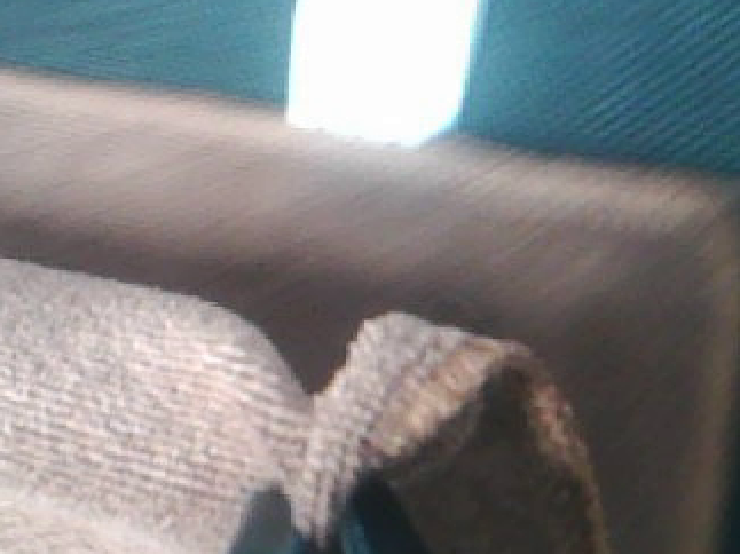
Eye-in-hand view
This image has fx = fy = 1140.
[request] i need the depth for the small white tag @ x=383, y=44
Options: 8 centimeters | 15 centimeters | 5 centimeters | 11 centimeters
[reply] 15 centimeters
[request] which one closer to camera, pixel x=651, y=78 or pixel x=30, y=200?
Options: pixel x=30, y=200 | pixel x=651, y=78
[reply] pixel x=651, y=78
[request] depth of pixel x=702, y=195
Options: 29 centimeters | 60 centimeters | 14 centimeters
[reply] 14 centimeters
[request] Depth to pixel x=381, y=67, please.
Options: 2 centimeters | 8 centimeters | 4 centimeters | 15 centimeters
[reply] 15 centimeters
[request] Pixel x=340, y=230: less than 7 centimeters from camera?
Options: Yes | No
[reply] No
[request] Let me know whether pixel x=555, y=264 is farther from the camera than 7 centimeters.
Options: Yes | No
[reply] Yes
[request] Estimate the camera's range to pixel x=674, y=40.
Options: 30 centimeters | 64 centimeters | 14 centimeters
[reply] 14 centimeters
